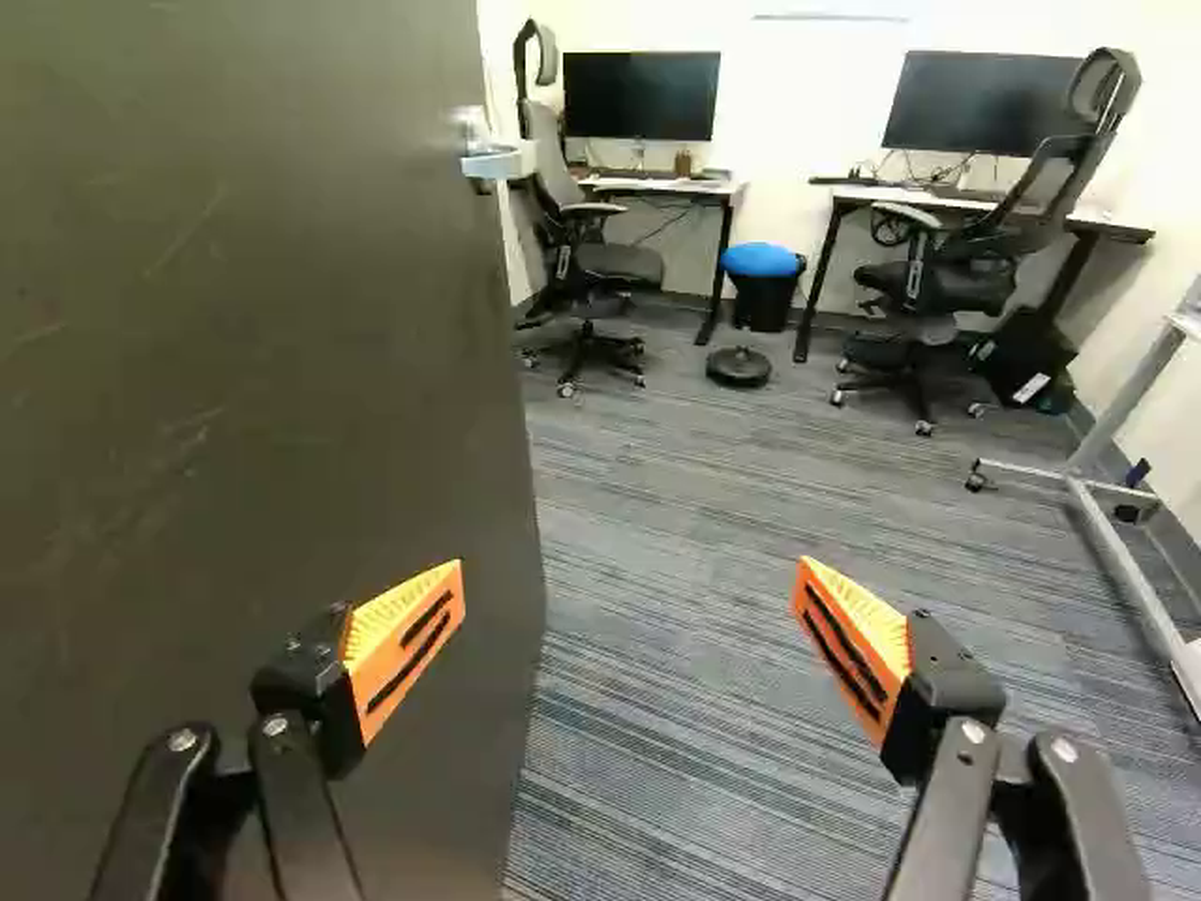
Camera distance of the monitor at column 620, row 94?
A) 452 cm
B) 111 cm
C) 224 cm
D) 55 cm
Answer: C)
Camera distance of the wheeled stand at column 1098, row 526?
A) 274 cm
B) 130 cm
Answer: B)
Camera distance of the blue-topped stool?
A) 277 cm
B) 176 cm
C) 111 cm
Answer: B)
What length does the monitor at column 620, row 94 have?
A) 45 cm
B) 78 cm
Answer: B)
